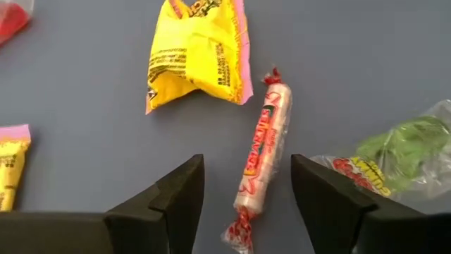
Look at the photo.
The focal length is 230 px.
For the TCP to aim directly at the pink-and-white candy stick at (265, 152), the required in-plane correction is 0.3 inches to the right and 0.4 inches up.
Horizontally, the yellow packet at (196, 52) is offset from the gripper to the left.
The axial distance from the jaws to the yellow packet at (196, 52) is 0.8 inches.
In the gripper frame, the vertical correction needed to align with the yellow packet at (196, 52) is 2.1 inches up.
